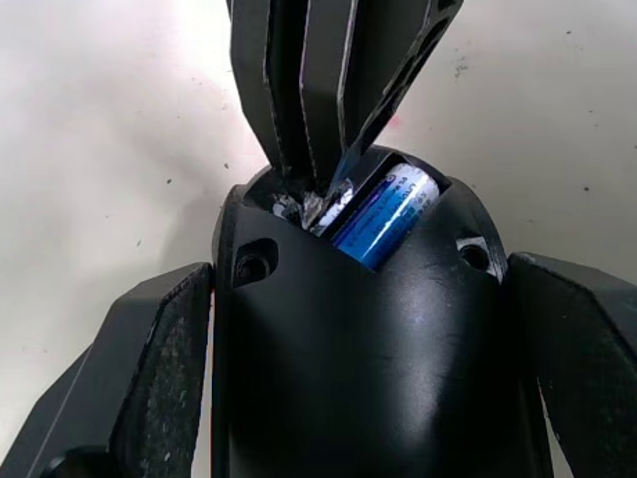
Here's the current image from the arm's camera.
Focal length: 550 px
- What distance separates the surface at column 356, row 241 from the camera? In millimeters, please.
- 95 millimeters
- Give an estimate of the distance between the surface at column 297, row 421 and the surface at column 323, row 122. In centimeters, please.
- 4.7 centimeters
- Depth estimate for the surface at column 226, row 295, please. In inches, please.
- 3.7 inches
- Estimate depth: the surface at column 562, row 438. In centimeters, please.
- 7.9 centimeters
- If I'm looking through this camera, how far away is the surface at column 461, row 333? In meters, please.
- 0.089 meters
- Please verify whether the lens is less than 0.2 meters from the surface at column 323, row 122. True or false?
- true
